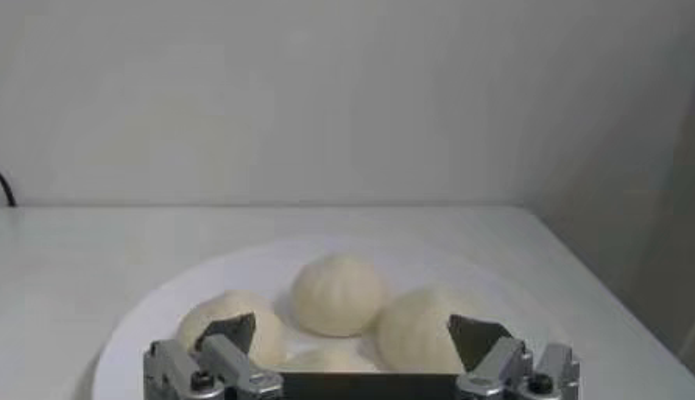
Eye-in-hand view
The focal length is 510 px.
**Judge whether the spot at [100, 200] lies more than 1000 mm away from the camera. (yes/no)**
No

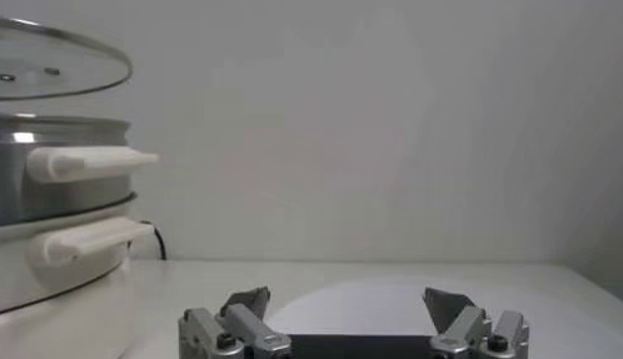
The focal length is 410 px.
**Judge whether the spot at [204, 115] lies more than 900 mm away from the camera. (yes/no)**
No

